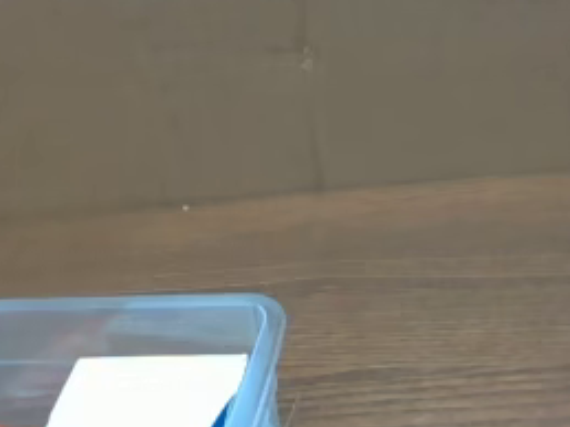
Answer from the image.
Depth to pixel (144, 412), please. (in centimeters) Roughly is fine. Reply in plain English.
Answer: Looks like 29 centimeters.
I'd like the distance from the camera to pixel (16, 172). (in centimeters) Roughly is fine. Reply in plain English.
Answer: Maybe 69 centimeters.
Which one is farther, camera-wise: pixel (9, 194) or pixel (212, 258)? Reply in plain English.
Answer: pixel (9, 194)
